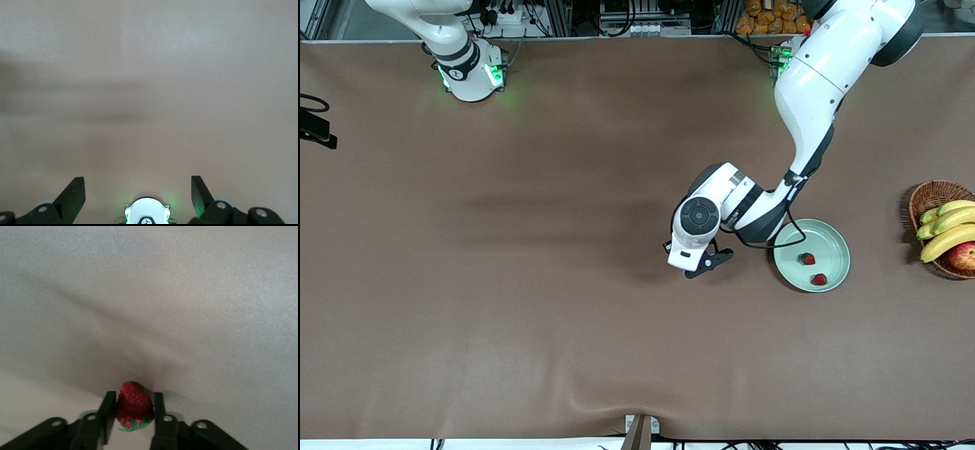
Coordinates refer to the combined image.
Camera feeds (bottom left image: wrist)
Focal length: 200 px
The distance between the lens and the small red strawberry at (132, 408) is 5.7 inches.
The picture puts point (35, 365) at a depth of 6.7 inches.
Between the small red strawberry at (132, 408) and point (226, 269), the distance is 4.6 inches.
